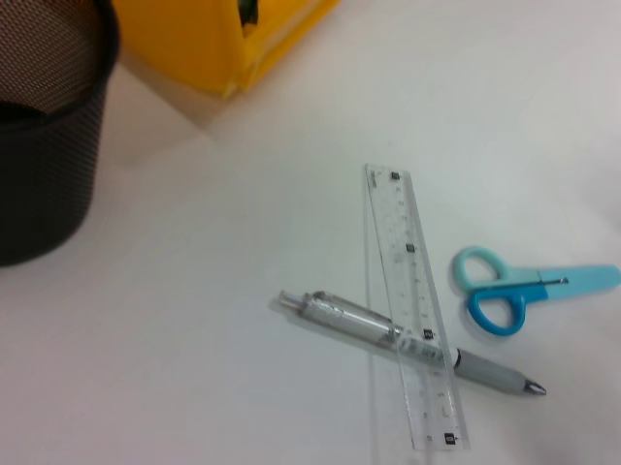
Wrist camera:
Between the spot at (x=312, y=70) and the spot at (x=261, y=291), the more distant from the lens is the spot at (x=312, y=70).
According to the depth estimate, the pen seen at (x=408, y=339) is 29 centimetres from the camera.
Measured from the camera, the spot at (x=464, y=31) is 43 centimetres away.
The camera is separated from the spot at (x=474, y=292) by 33 centimetres.
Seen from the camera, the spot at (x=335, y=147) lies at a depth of 34 centimetres.
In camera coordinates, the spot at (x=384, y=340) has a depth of 29 centimetres.
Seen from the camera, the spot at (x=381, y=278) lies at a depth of 31 centimetres.
